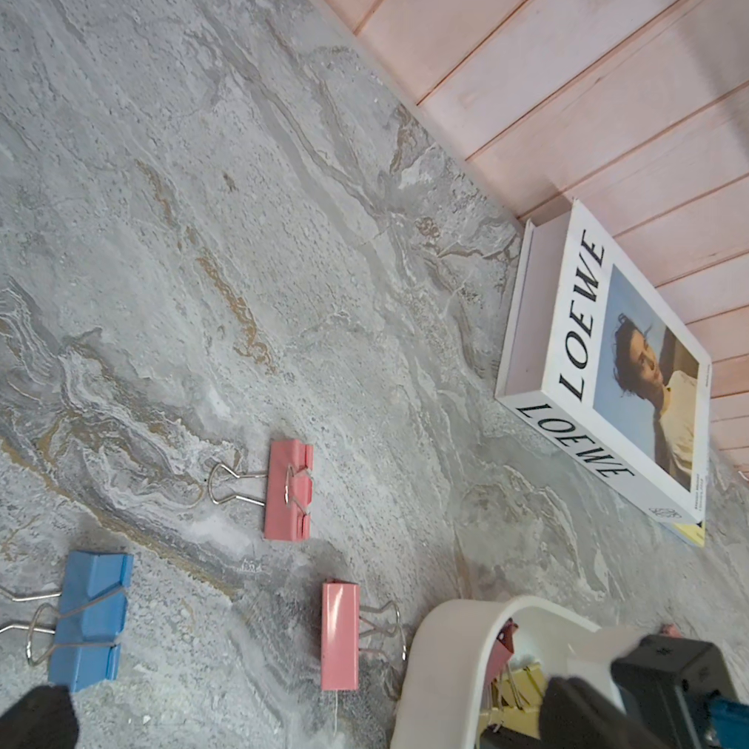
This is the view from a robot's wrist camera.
The left/right gap between the gripper fingers and the outer pink clip at (292, 457) measures 0.8 cm left.
Along the tool axis, the outer pink clip at (292, 457) sits beyond the tool tip by 16.5 cm.
